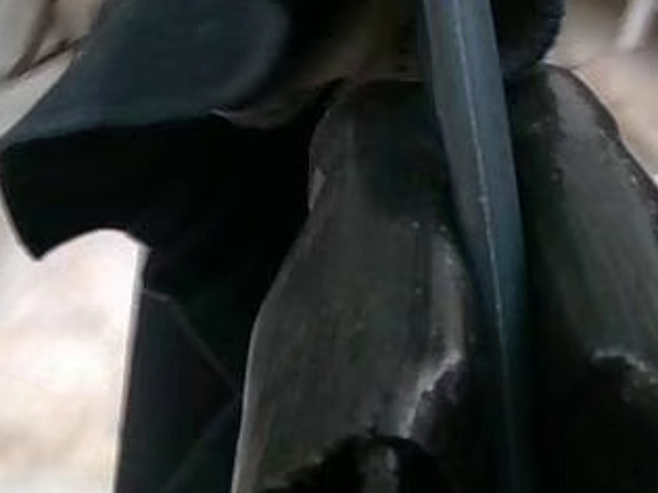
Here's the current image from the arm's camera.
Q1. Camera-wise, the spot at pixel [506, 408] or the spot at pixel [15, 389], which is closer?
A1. spot at pixel [506, 408]

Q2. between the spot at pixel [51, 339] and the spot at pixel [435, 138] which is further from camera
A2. spot at pixel [51, 339]

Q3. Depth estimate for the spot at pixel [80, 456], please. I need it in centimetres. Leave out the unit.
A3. 93.7

